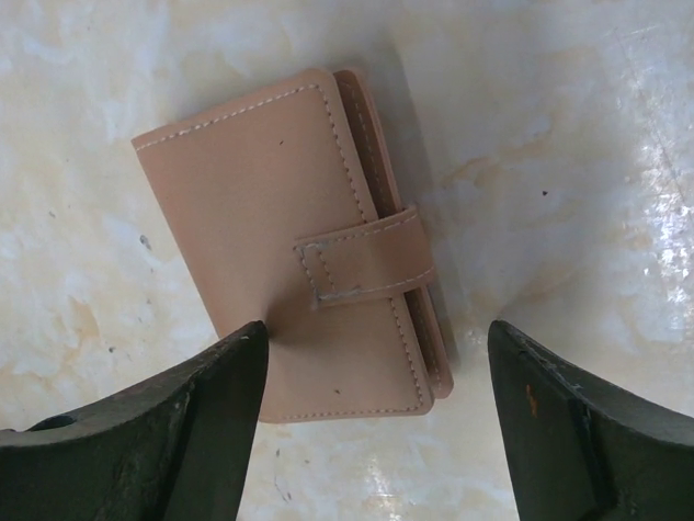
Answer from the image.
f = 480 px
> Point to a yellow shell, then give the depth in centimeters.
no yellow shell in view
